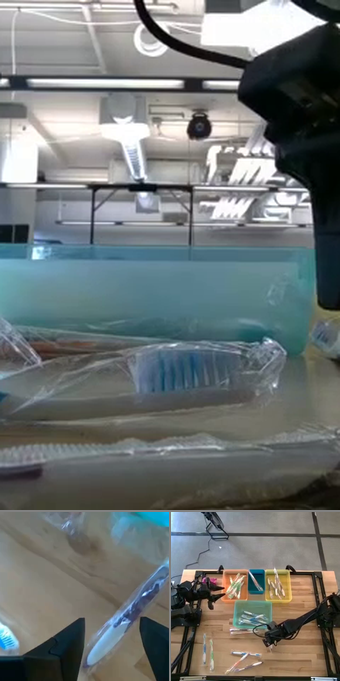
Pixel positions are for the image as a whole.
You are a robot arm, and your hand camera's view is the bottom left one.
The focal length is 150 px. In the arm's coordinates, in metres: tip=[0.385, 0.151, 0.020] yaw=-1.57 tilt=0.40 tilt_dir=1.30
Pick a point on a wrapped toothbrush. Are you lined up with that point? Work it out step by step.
Wrapped toothbrush: at (135, 613)
Going straight down, the gripper lands at: (123, 612)
Error right in the picture ≈ 0.010 m
Error up in the picture ≈ 0.000 m
Picture right, in the arm's axes = (cos(yaw), sin(yaw)) = (cos(-1.57), sin(-1.57)) = (0.001, -1.000)
Picture up, in the arm's axes = (-sin(yaw), cos(yaw)) = (1.000, 0.001)
Move = error right × picture right + error up × picture up = 0.010 × (0.001, -1.000) + 0.000 × (1.000, 0.001) = (0.000, -0.010) m
New position = tip + move = (0.385, 0.151) + (0.000, -0.010) = (0.385, 0.141) m
Length of the move = √(0.000² + (-0.010)²) = 0.010 m
Lined up (within 0.02 m)? 0.010 < 0.02, so yes
